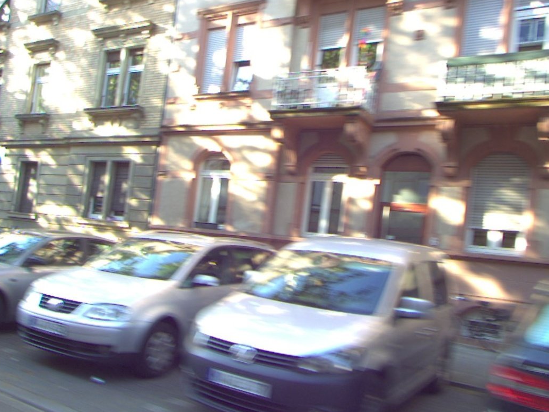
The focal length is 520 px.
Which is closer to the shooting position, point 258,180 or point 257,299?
point 257,299

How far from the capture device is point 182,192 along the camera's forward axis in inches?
579

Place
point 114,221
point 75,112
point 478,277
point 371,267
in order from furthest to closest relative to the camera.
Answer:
1. point 75,112
2. point 114,221
3. point 478,277
4. point 371,267

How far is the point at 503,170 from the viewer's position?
11117 mm

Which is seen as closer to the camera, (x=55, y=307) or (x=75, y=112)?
(x=55, y=307)

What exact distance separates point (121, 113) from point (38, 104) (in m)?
5.33

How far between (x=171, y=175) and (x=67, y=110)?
17.9 feet

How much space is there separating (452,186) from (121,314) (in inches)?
322

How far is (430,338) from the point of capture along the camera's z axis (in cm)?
579

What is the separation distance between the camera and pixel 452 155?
11227 mm

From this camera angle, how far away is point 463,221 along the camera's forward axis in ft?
36.5

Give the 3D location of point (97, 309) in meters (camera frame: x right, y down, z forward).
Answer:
(-1.86, 1.04, 5.39)

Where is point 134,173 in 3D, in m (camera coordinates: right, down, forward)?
(-4.22, -0.92, 15.74)

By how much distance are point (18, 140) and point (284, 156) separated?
11.1m

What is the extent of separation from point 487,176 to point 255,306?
317 inches

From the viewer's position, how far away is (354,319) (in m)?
4.48

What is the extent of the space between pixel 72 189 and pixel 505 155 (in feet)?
42.0

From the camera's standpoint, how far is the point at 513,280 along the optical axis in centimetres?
1044

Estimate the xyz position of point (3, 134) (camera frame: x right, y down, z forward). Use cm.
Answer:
(-1012, -255, 1948)

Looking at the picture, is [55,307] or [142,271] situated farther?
[142,271]

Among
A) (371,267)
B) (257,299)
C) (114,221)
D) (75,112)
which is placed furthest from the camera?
(75,112)

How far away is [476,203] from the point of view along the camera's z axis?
11.2 meters

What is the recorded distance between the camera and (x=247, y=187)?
13691 mm
